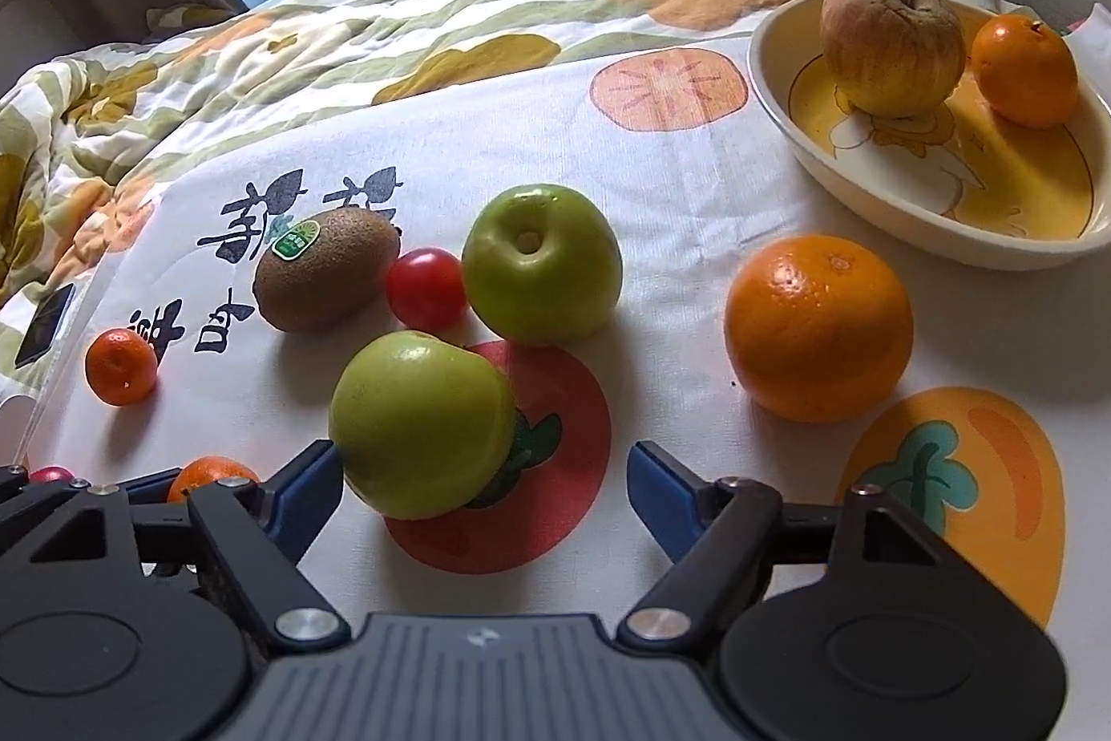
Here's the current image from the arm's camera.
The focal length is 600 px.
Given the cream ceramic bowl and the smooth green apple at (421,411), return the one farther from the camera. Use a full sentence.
Comparing how far the cream ceramic bowl and the smooth green apple at (421,411) are from the camera, the farther is the cream ceramic bowl.
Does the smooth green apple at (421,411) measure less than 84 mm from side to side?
yes
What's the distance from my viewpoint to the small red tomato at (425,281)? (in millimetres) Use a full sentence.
Relative to the camera, the small red tomato at (425,281) sits at a depth of 213 mm.
